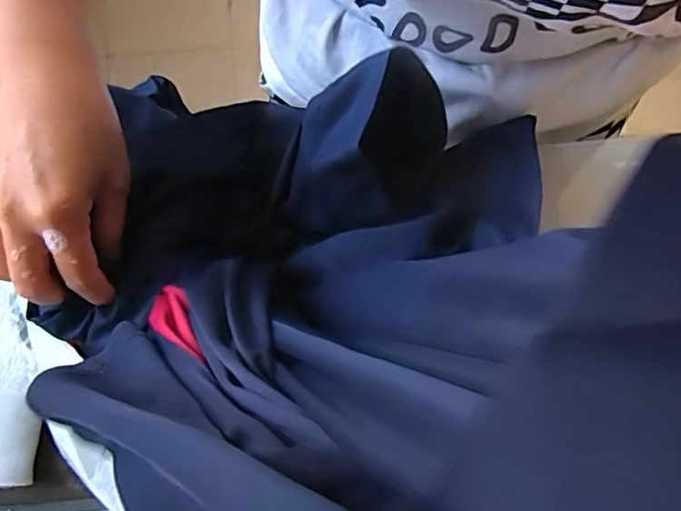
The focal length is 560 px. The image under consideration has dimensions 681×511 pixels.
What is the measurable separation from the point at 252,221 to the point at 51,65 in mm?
156

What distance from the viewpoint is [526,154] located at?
370 mm

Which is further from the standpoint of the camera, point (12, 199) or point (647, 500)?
point (12, 199)

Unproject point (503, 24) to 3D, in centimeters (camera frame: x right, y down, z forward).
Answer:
(8.1, -11.8, 30.9)

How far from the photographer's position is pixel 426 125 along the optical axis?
332 mm

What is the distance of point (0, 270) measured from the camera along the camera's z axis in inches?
10.81

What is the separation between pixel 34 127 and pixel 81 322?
116mm

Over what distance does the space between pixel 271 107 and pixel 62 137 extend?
0.206m

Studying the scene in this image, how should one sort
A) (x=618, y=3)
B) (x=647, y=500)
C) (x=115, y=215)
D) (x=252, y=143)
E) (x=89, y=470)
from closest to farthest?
1. (x=647, y=500)
2. (x=618, y=3)
3. (x=115, y=215)
4. (x=89, y=470)
5. (x=252, y=143)

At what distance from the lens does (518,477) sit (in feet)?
0.283

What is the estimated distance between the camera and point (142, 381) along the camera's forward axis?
20.9 centimetres

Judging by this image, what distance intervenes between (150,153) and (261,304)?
0.162m

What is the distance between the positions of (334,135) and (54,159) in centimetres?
14.2

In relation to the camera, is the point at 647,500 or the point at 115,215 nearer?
the point at 647,500

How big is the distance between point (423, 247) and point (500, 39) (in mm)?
115

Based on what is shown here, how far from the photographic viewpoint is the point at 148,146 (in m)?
0.331

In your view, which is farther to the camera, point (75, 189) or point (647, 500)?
point (75, 189)

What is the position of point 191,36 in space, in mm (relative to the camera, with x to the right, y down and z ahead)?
(-345, -494, 1267)

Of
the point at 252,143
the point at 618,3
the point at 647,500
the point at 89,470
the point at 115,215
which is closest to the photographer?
the point at 647,500

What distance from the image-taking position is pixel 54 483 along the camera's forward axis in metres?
0.464

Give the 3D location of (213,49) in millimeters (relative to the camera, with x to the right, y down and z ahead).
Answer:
(-298, -468, 1281)

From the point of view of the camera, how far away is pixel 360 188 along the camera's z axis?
331 millimetres

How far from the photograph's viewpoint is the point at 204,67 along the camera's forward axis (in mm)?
1260
